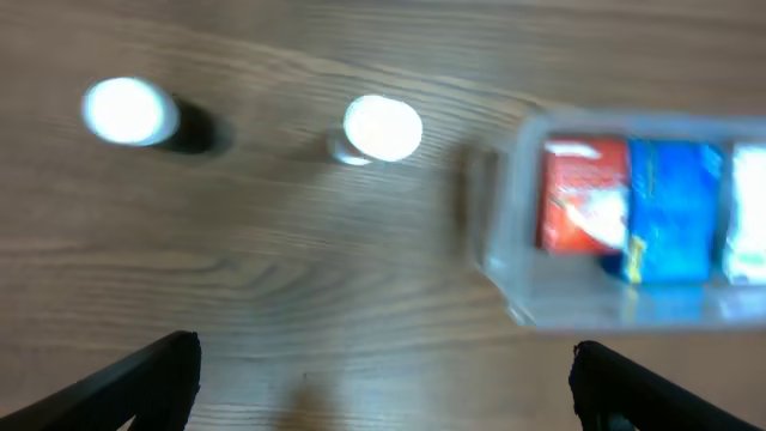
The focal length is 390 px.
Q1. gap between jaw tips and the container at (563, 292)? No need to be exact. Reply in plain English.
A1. The fingertips are 304 mm from the container at (563, 292).

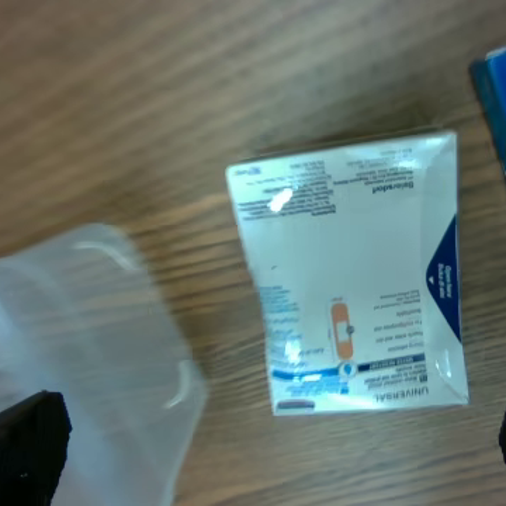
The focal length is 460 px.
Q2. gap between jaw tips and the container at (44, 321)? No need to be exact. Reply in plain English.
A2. The fingertips are 196 mm from the container at (44, 321).

